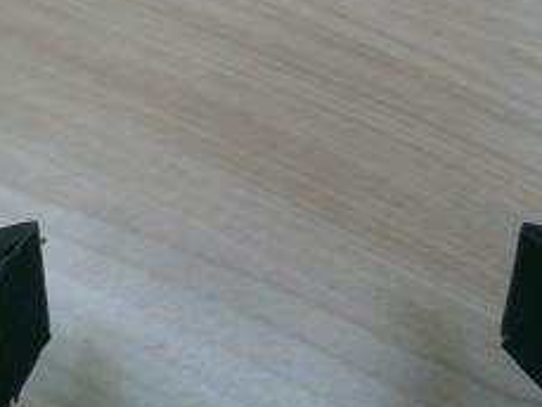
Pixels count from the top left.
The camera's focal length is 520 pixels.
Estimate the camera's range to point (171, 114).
It's about 13.8 cm away.
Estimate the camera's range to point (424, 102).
It's about 14.6 cm away.
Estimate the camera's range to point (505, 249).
It's about 12.7 cm away.
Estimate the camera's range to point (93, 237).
It's about 12.0 cm away.
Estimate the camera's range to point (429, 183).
It's about 13.4 cm away.
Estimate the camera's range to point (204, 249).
It's about 12.1 cm away.
